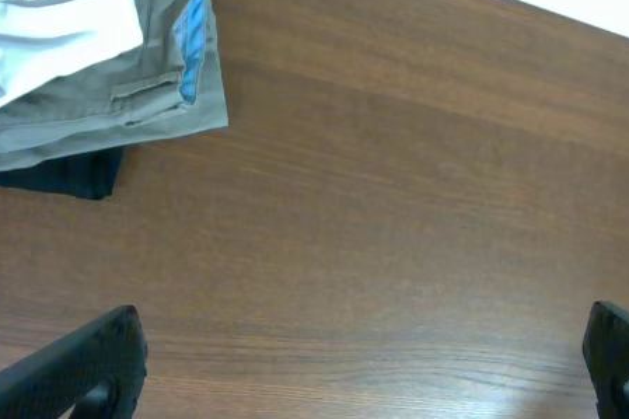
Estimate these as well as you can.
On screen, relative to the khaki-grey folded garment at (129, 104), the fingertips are lower.
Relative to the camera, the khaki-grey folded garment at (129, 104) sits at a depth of 34 cm.
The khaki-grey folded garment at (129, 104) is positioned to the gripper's left.
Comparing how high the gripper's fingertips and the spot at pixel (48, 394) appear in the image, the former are higher.
